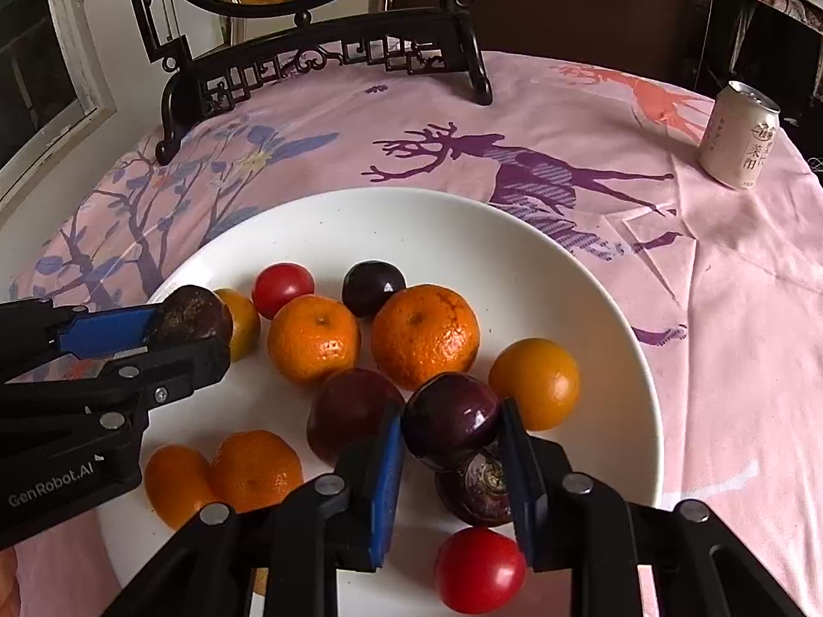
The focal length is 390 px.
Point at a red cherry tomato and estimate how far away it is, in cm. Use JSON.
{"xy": [283, 288], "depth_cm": 17.7}
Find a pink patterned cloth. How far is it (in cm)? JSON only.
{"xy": [746, 303], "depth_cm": 19.7}
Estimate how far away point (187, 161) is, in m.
0.332
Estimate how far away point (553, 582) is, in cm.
11.3
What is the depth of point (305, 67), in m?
0.369
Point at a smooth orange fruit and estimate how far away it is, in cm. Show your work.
Position in the image: (534, 383)
Opposite edges: (508, 347), (569, 415)
Apparent size = √((569 - 508)² + (415 - 347)²) = 91 px
Actual size ≈ 3.5 cm
Distance = focal length · actual size / apparent size = 390 · 3.5 / 91 = 15.0 cm
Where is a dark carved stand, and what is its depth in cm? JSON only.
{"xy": [326, 53], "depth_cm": 36.0}
